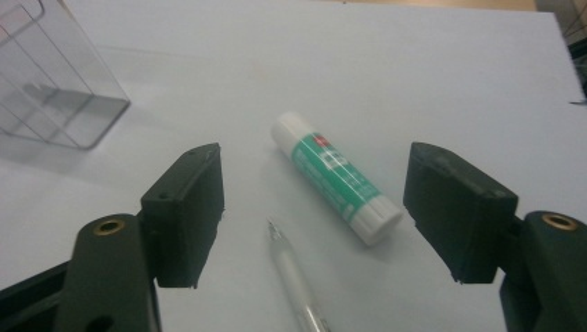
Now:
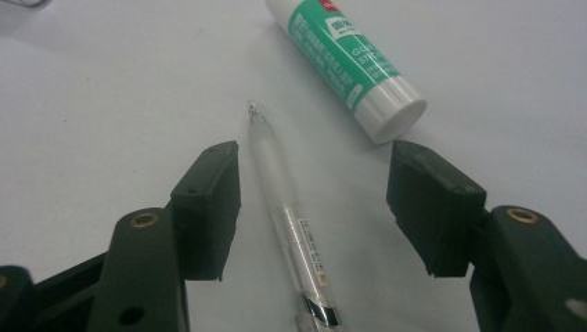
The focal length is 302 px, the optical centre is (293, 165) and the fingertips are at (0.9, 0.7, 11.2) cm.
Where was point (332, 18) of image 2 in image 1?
[325, 152]
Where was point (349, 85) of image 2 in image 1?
[343, 204]
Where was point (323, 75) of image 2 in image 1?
[322, 194]
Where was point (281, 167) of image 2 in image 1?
[299, 273]
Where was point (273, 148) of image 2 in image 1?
[291, 259]
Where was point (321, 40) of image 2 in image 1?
[318, 170]
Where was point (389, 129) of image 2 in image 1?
[377, 235]
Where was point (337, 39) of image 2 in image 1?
[330, 169]
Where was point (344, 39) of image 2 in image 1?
[335, 169]
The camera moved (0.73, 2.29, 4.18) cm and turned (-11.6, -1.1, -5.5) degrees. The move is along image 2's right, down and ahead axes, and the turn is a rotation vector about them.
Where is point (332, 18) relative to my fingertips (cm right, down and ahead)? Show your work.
In image 1: (325, 152)
Lens distortion: small
With the camera's turn undone = (325, 152) rotated by (11.6, 1.1, 5.5) degrees = (336, 93)
Parallax in y = 93 - 18 = 75 px
Pixels from centre = 93 - 165 = -72 px
Depth = (focal length * move down - pixels from centre * move ahead) / parallax = (302 * 2.29 - (-72) * 4.18) / 75 = (691.58 - (-300.96)) / 75 = 992.54 / 75 = 13.2 cm
Right of the camera = (x - centre x) * depth / focal length = (332 - 293) * 13.2 / 302 = 1.7 cm
Down from the camera = (y - centre y) * depth / focal length = (18 - 165) * 13.2 / 302 = -6.4 cm
From the fingertips = (right, down, depth) - fingertips = (1.7, -6.4, 13.2) - (0.9, 0.7, 11.2) = (0.8, -7.1, 2.0) cm
Between the fingers? no
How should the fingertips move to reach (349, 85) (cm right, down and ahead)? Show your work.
In image 1: (343, 204)
Lens distortion: small
With the camera's turn undone = (343, 204) rotated by (11.6, 1.1, 5.5) degrees = (348, 148)
Parallax in y = 148 - 85 = 63 px
Pixels from centre = 148 - 165 = -17 px
Depth = (focal length * move down - pixels from centre * move ahead) / parallax = (302 * 2.29 - (-17) * 4.18) / 63 = (691.58 - (-71.06)) / 63 = 762.64 / 63 = 12.1 cm
Right of the camera = (x - centre x) * depth / focal length = (349 - 293) * 12.1 / 302 = 2.2 cm
Down from the camera = (y - centre y) * depth / focal length = (85 - 165) * 12.1 / 302 = -3.2 cm
From the fingertips = (right, down, depth) - fingertips = (2.2, -3.2, 12.1) - (0.9, 0.7, 11.2) = (1.3, -3.9, 0.9) cm
Between the fingers? no
